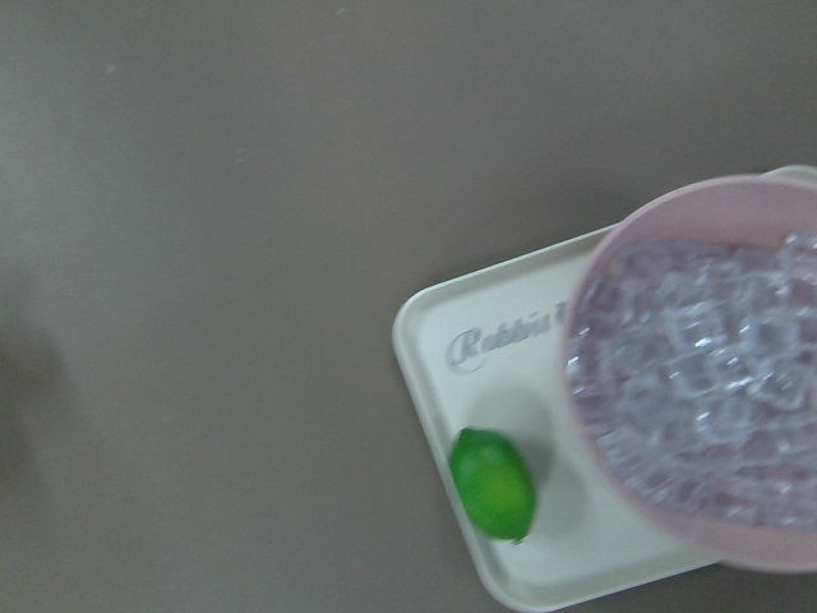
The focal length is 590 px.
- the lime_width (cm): 4
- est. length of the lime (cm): 7
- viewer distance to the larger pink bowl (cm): 31
